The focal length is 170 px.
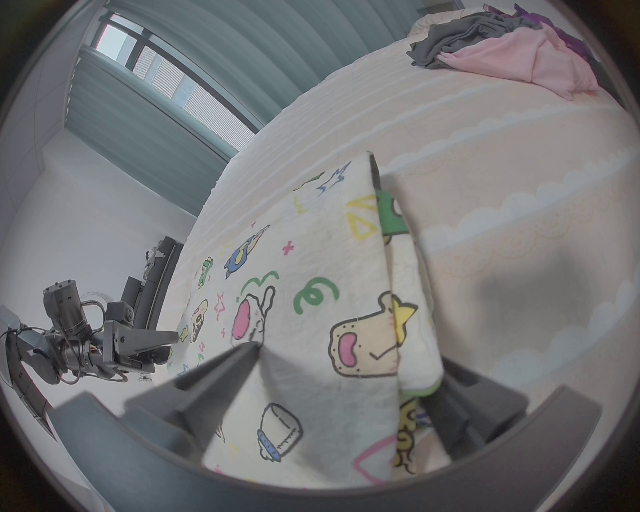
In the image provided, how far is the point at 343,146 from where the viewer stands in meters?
0.187

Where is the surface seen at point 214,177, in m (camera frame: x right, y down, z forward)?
(-1.159, -0.878, 1.624)

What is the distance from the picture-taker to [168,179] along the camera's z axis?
1538 millimetres

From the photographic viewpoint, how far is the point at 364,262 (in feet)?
0.239

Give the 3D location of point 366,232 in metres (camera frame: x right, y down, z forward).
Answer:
(0.021, -0.011, 0.075)

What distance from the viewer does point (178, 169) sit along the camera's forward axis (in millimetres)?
1458

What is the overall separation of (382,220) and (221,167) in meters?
2.007

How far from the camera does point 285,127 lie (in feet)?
1.549

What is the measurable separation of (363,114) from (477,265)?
24.9 centimetres

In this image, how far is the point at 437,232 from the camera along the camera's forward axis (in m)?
0.087

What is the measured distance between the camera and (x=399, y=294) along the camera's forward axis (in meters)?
0.062

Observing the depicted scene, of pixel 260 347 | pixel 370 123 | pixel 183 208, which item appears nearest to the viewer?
pixel 260 347

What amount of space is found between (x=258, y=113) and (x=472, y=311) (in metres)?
1.722

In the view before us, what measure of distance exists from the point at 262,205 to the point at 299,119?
37.1cm

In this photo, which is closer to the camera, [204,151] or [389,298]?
[389,298]

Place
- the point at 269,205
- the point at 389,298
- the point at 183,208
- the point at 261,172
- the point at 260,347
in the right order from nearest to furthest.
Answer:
the point at 389,298 < the point at 260,347 < the point at 269,205 < the point at 261,172 < the point at 183,208

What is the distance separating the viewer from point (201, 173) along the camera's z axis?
5.104 ft

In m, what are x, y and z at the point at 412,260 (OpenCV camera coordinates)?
(0.038, 0.002, 0.065)

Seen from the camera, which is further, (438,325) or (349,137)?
(349,137)

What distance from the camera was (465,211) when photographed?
0.261ft

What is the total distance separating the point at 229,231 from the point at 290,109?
76.7cm

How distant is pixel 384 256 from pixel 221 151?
74.74 inches
